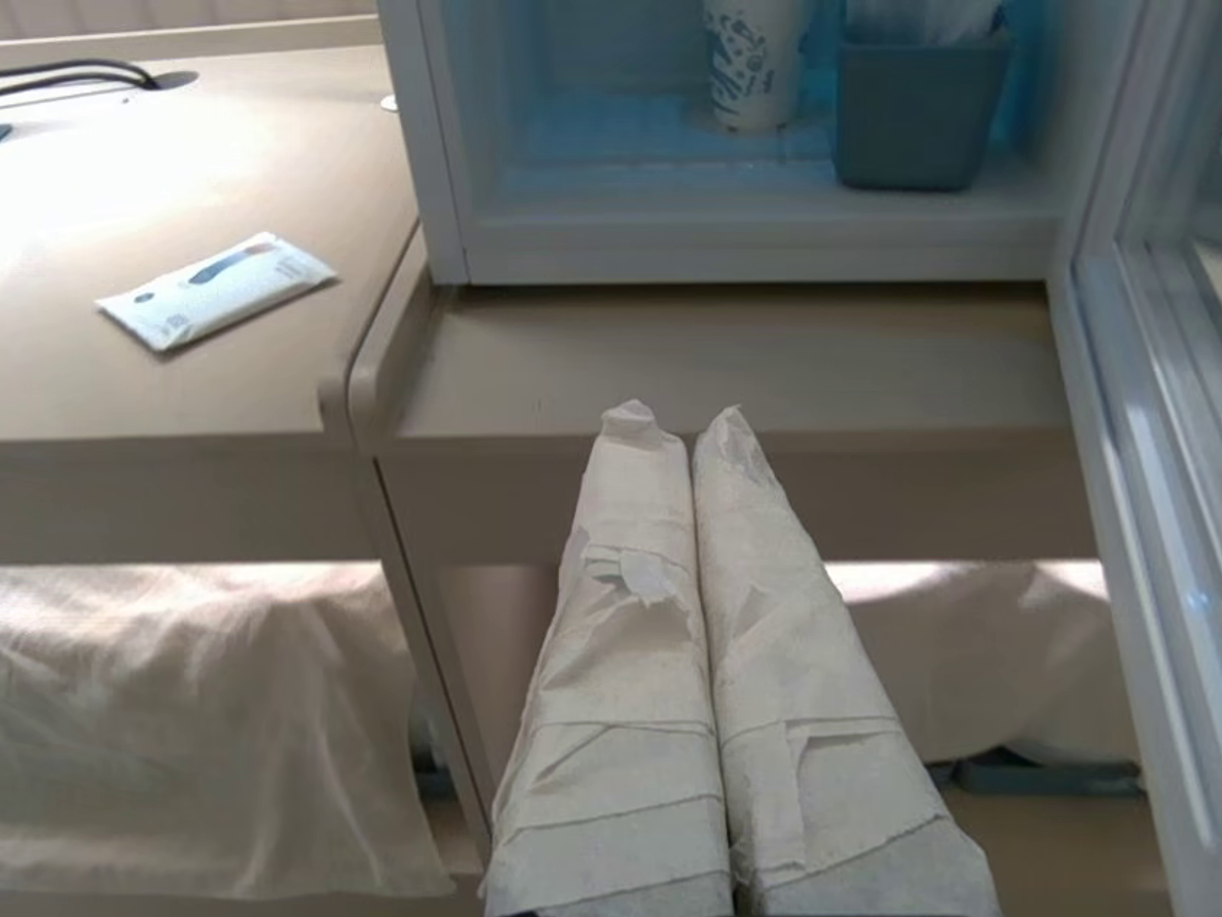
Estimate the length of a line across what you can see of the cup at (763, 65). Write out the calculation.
Real span ≈ 5.4 cm
Opposite edges: (711, 65), (801, 65)
Apparent span = 801 - 711 = 90 px
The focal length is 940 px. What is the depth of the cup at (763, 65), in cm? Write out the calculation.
Depth = focal length × real span / apparent span = 940 × 5.4 / 90 = 56.4 cm
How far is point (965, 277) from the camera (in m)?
0.516
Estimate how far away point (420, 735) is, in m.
0.854
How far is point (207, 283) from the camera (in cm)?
59.9
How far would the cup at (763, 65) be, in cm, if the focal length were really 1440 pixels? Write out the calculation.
Depth = focal length × real span / apparent span = 1440 × 5.4 / 90 = 86.4 cm
